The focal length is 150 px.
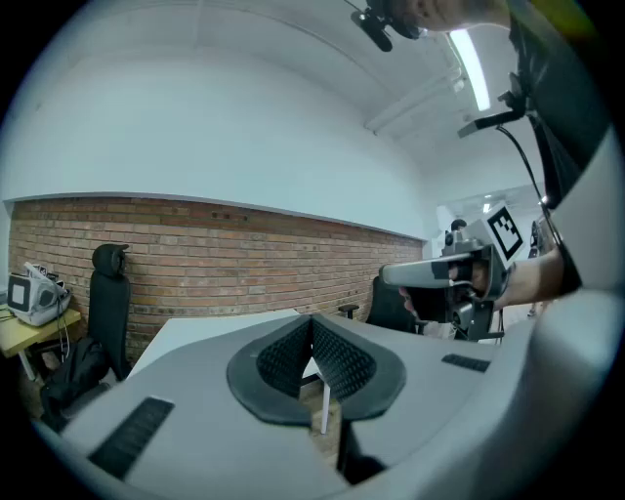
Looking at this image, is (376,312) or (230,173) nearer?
(230,173)

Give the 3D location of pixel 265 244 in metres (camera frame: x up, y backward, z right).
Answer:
(0.021, -0.942, -0.307)

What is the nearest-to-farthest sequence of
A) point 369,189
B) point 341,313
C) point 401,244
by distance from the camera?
point 341,313 < point 369,189 < point 401,244

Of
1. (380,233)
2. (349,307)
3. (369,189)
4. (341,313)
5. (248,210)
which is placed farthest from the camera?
(380,233)

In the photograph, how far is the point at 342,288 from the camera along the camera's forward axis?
1.28 meters

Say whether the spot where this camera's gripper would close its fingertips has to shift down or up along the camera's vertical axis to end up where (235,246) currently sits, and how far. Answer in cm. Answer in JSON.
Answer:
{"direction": "up", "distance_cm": 6.1}

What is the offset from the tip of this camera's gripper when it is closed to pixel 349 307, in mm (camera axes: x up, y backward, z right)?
(-428, -1016, 293)

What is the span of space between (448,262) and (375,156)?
1968 millimetres

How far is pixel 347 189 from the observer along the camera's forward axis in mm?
1220

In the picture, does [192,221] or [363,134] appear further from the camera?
[363,134]

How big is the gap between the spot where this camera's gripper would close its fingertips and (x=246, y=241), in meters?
0.88

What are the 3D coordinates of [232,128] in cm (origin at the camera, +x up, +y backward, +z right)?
(75.3, -71.0, -49.7)

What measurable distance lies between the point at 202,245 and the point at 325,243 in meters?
0.88

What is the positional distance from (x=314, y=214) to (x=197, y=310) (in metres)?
0.95

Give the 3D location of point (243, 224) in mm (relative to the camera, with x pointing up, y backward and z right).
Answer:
(149, -873, -429)

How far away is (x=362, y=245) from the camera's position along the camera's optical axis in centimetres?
148.0

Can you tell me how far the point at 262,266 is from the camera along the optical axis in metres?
0.92

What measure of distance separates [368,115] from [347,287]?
229.8 centimetres

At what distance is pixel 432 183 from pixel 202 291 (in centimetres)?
414.2

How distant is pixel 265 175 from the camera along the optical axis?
0.83 meters

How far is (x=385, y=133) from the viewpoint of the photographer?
1.91 meters

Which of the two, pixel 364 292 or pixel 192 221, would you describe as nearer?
pixel 192 221

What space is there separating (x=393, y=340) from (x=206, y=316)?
0.98 meters

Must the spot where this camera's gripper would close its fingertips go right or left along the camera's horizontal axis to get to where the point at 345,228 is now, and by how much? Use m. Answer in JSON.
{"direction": "right", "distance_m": 0.304}

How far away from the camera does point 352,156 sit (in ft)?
4.31

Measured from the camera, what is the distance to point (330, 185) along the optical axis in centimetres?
111.6

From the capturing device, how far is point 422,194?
2505 millimetres
